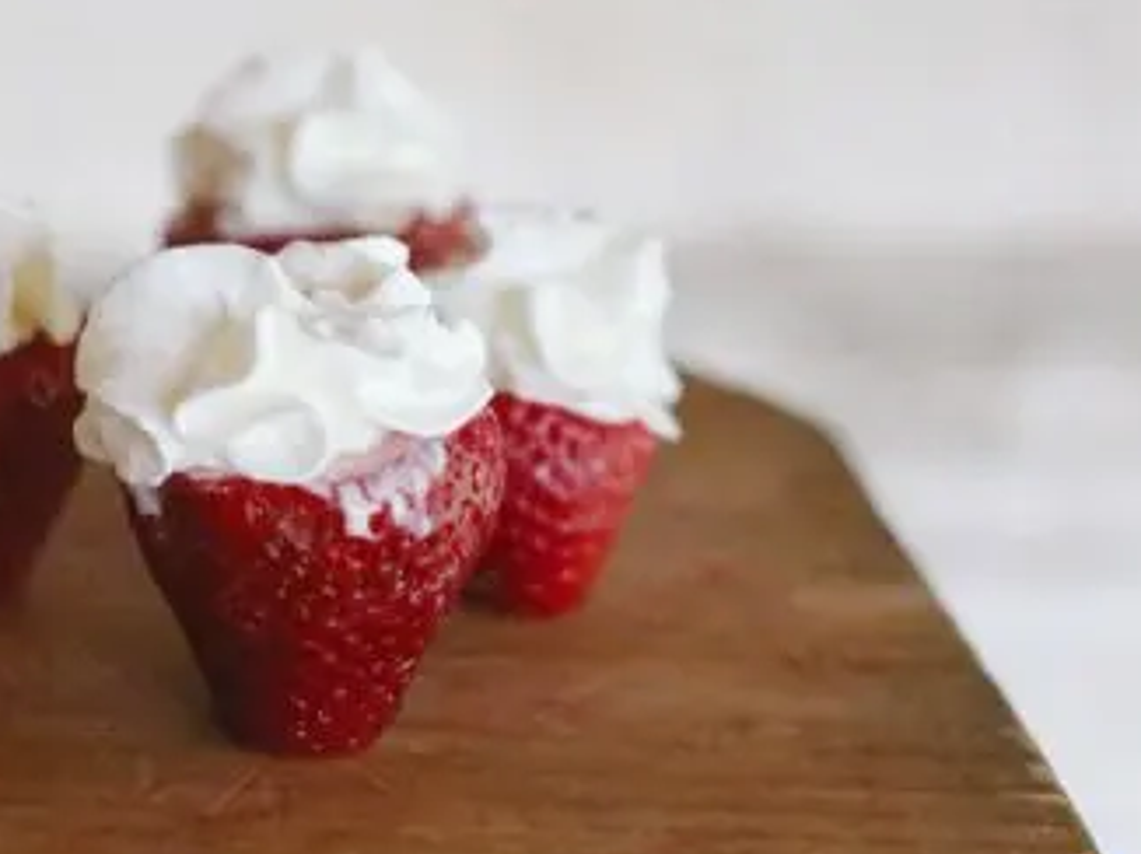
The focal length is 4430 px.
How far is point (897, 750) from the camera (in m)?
0.438
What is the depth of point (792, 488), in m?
0.524
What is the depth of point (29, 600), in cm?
47.1
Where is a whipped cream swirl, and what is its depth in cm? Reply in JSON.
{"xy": [271, 362], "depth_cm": 41.9}
